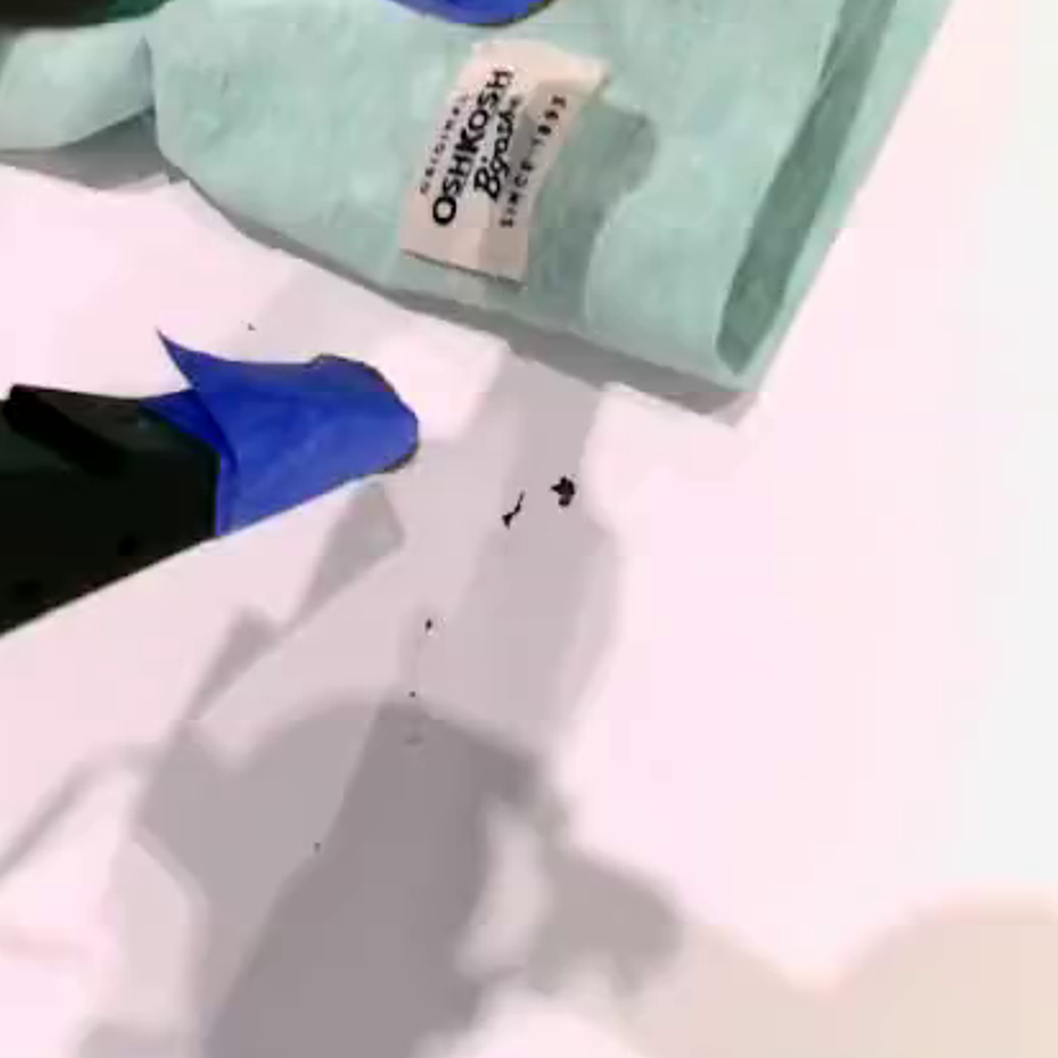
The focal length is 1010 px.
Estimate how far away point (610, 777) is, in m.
0.095
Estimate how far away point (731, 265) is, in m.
0.086
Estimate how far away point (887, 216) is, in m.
0.092
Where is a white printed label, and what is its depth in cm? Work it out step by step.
Position in the image: (495, 165)
Opposite edges: (453, 267), (544, 44)
Apparent size = √((544 − 453)² + (267 − 44)²) = 241 px
True size ≈ 2.3 cm
Depth = focal length × true size / apparent size = 1010 × 2.3 / 241 = 9.6 cm
